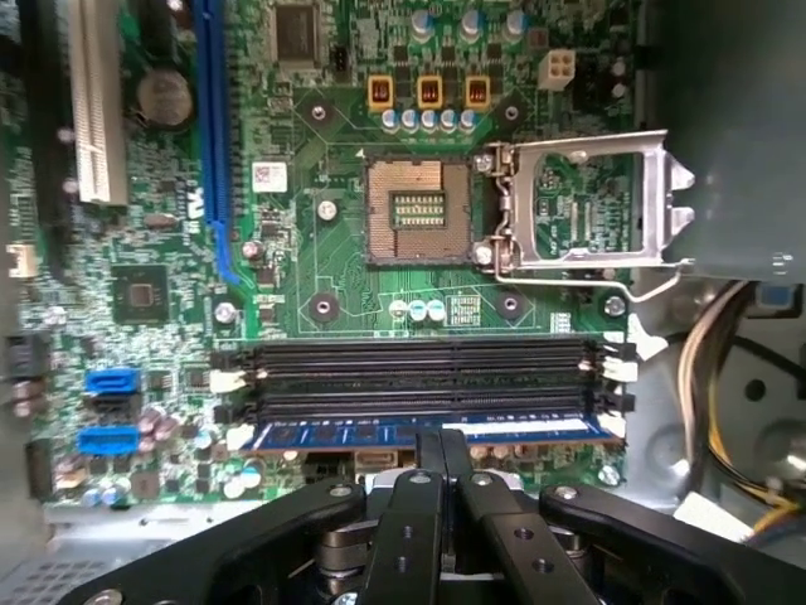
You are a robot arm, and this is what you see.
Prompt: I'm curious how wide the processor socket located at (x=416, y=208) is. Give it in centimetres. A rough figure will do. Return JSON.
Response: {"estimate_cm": 4}

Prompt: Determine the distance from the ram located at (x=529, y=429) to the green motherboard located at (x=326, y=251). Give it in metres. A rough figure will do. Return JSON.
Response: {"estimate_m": 0.10}

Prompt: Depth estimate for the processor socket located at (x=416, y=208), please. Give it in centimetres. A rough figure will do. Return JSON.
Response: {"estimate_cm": 20}

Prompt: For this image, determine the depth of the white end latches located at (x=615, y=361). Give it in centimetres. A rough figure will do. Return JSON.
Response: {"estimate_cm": 19}

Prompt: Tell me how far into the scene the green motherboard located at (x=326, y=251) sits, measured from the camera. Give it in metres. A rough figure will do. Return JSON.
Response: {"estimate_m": 0.20}

